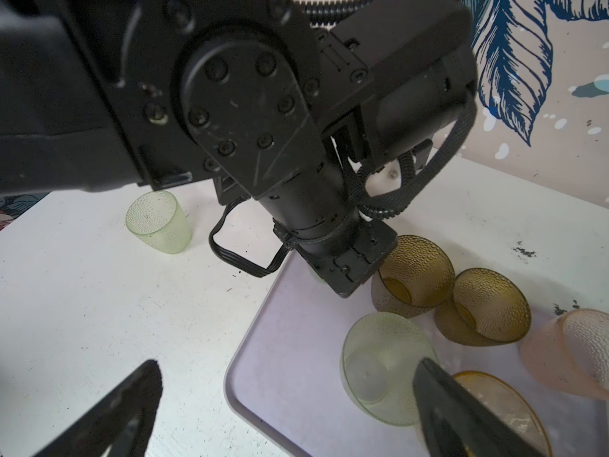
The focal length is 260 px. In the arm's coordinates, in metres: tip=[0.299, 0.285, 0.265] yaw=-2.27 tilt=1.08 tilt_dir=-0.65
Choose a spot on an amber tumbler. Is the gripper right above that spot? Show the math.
Amber tumbler: pixel (412, 281)
Where the gripper would land: (305, 400)
Gap right in the picture ≈ 0.147 m
Gap up in the picture ≈ 0.119 m
Picture right, in the arm's axes = (cos(yaw), sin(yaw)) = (cos(-2.27), sin(-2.27)) = (-0.644, -0.765)
Picture up, in the arm's axes = (-sin(yaw), cos(yaw)) = (0.765, -0.644)
Move = gap right × picture right + gap up × picture up = 0.147 × (-0.644, -0.765) + 0.119 × (0.765, -0.644) = (-0.004, -0.189) m
Goal = tip + move = (0.299, 0.285) + (-0.004, -0.189) = (0.295, 0.096) m
Distance to move = √((-0.004)² + (-0.189)²) = 0.189 m
Lined up (within 0.02 m)? 0.189 ≥ 0.02, so no
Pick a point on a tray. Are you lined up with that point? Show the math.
Tray: pixel (283, 387)
Where the gripper would land: (305, 400)
Gap right in the picture ≈ -0.027 m
Gap up in the picture ≈ 0.013 m
Picture right, in the arm's axes = (cos(yaw), sin(yaw)) = (cos(-2.27), sin(-2.27)) = (-0.644, -0.765)
Picture up, in the arm's axes = (-sin(yaw), cos(yaw)) = (0.765, -0.644)
Move = gap right × picture right + gap up × picture up = -0.027 × (-0.644, -0.765) + 0.013 × (0.765, -0.644) = (0.027, 0.012) m
Goal = tip + move = (0.299, 0.285) + (0.027, 0.012) = (0.326, 0.297) m
Distance to move = √(0.027² + 0.012²) = 0.030 m
Lined up (within 0.02 m)? 0.030 ≥ 0.02, so no
